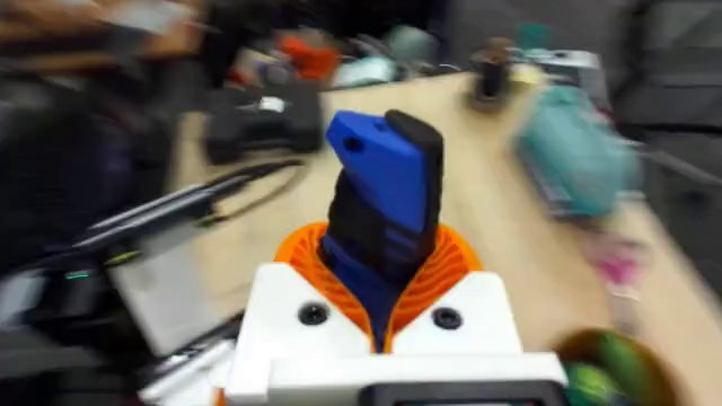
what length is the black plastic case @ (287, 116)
about 204 millimeters
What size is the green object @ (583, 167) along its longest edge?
about 207 millimeters
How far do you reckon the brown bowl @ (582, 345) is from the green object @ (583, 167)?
about 261 millimeters
